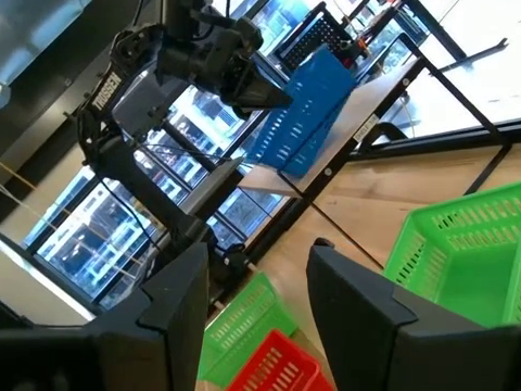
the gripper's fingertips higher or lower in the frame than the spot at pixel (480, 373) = Higher
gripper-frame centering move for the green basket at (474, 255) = 21.9 cm right, 11.0 cm down
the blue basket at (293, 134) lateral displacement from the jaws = 5.9 cm right
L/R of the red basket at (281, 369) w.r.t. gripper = Right
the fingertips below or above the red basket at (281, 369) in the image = Above
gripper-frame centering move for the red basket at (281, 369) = 5.0 cm right, 26.6 cm down
